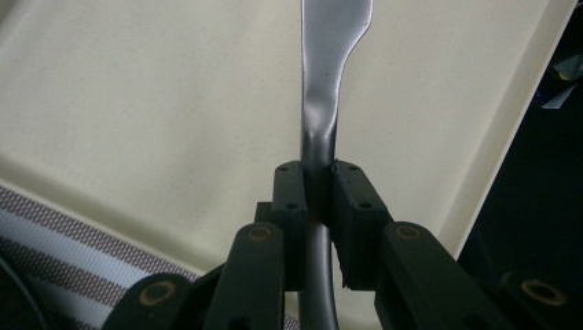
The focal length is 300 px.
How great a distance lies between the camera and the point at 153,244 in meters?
0.155

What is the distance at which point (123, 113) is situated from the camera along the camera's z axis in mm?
154

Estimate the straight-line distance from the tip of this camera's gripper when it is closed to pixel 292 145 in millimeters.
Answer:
61

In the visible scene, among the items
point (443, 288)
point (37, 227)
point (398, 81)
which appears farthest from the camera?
point (398, 81)

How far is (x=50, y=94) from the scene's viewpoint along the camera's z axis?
0.483 ft

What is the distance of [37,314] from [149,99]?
11.5 cm

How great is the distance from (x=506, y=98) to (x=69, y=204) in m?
0.265

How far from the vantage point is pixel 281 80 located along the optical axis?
0.555 feet

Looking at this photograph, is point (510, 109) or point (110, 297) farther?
point (510, 109)

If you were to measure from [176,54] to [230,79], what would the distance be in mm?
31

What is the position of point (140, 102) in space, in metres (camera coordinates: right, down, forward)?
(-0.079, -0.033, 0.156)

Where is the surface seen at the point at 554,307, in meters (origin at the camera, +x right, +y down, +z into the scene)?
(0.044, 0.024, 0.049)

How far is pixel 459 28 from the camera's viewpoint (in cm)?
19.0

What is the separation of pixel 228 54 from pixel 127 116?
0.206 feet

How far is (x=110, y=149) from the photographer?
0.153 m

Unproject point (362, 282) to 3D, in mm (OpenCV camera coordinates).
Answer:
(17, 28, 71)

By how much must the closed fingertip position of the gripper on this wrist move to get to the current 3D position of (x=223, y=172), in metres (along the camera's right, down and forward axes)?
(-0.047, -0.003, 0.050)

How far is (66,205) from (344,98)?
157 millimetres

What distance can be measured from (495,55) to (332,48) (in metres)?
0.169

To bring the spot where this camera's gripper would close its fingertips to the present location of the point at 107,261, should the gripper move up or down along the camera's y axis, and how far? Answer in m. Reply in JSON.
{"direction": "down", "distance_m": 0.042}

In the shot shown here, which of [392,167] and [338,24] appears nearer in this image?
[338,24]

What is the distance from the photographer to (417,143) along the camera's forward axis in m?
0.185

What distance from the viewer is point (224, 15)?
163 millimetres

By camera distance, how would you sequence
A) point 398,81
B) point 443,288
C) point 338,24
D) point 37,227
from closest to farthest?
point 443,288 < point 338,24 < point 37,227 < point 398,81

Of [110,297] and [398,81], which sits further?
[398,81]

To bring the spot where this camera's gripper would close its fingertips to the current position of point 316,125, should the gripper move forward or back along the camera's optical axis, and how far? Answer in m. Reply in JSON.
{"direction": "back", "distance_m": 0.022}

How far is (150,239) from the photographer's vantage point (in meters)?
0.154
